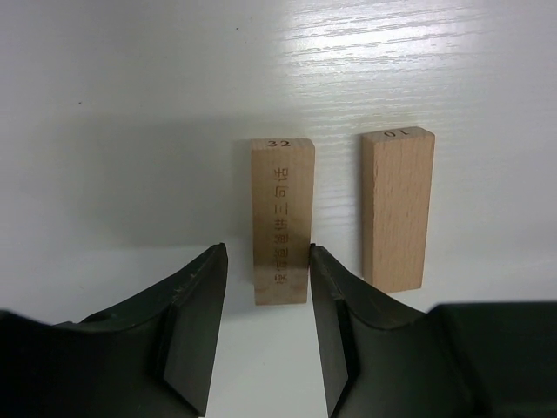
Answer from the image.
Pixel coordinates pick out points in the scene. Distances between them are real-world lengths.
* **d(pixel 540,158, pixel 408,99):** 7.0 cm
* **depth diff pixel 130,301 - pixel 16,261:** -6.7 cm
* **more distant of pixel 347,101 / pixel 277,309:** pixel 277,309
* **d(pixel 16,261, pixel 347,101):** 16.1 cm
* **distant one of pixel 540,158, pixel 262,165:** pixel 540,158
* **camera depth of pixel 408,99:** 13.5 cm
